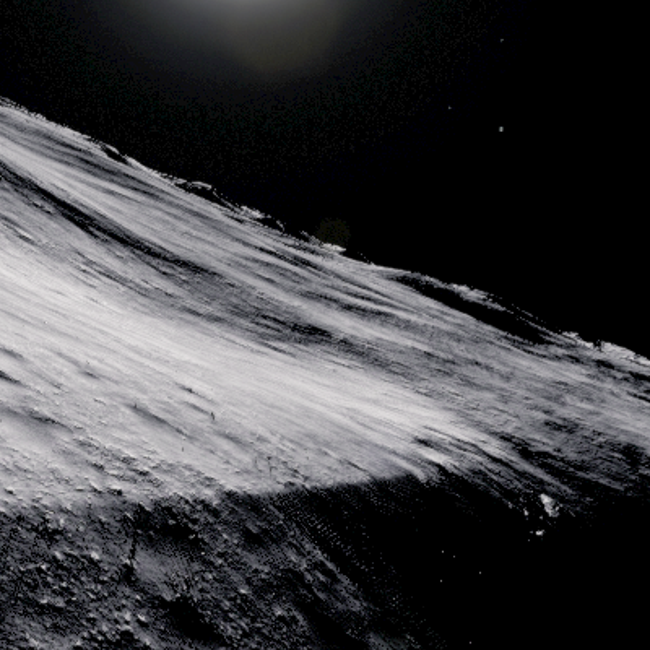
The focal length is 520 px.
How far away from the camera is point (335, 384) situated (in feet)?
102

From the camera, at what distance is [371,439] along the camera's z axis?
1843 cm

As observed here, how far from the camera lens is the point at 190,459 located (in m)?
8.02

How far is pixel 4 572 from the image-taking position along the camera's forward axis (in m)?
4.17

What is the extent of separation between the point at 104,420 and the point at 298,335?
36292 mm

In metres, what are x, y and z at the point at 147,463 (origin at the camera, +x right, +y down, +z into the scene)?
(-2.32, 1.84, 6.99)

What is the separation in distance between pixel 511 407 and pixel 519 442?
475 inches

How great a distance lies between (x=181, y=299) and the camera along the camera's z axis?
3828cm

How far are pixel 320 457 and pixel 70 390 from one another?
6.27m

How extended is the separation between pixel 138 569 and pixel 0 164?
4854 centimetres

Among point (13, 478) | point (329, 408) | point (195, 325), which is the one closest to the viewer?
point (13, 478)

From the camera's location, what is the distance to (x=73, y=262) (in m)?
32.2

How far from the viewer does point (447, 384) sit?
47.5 m

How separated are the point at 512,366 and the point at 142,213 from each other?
192 ft

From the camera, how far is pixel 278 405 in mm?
15751

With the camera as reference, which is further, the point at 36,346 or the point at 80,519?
the point at 36,346

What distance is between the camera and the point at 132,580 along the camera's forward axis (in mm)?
5068

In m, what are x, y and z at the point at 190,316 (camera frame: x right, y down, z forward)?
(-8.65, -0.53, 34.57)

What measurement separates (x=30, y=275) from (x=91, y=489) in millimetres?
17875

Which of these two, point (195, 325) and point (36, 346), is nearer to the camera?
point (36, 346)

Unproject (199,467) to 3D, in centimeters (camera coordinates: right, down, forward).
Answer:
(-186, 214, 789)

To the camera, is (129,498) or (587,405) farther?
(587,405)

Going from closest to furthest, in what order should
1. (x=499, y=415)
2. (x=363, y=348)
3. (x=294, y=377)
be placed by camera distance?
(x=294, y=377) < (x=499, y=415) < (x=363, y=348)
